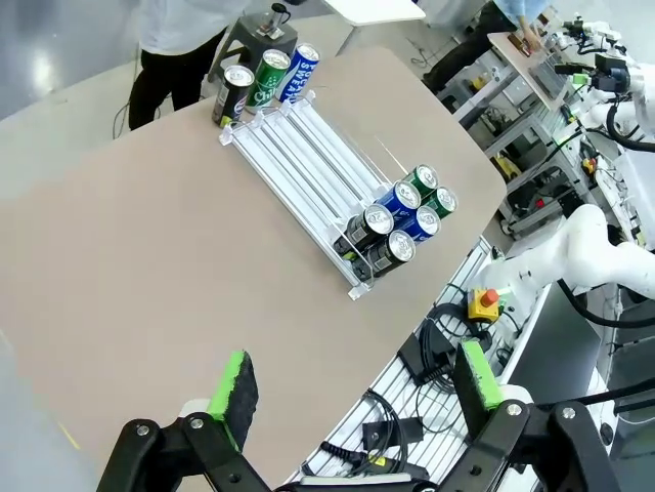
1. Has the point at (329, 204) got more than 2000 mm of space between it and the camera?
No.
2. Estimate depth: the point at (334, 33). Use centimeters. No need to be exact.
The point at (334, 33) sits about 259 cm away.
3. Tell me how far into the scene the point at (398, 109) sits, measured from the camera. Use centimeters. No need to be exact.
Depth: 92 cm.
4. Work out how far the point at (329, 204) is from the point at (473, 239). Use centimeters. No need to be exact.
It's about 40 cm.
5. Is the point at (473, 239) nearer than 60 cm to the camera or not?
No.
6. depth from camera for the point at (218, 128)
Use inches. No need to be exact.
About 25 in.
